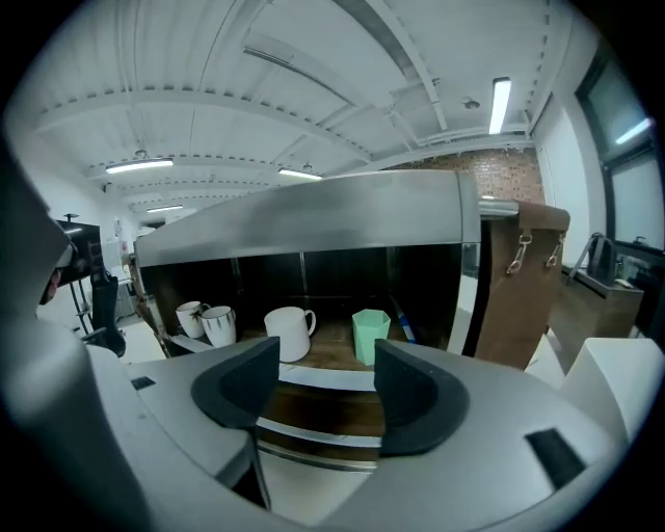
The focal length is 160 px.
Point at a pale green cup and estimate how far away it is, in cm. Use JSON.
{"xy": [369, 335], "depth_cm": 24.9}
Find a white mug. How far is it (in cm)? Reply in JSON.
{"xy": [289, 333], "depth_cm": 27.3}
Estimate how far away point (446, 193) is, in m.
0.137
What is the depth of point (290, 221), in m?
0.170
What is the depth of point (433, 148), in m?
2.264
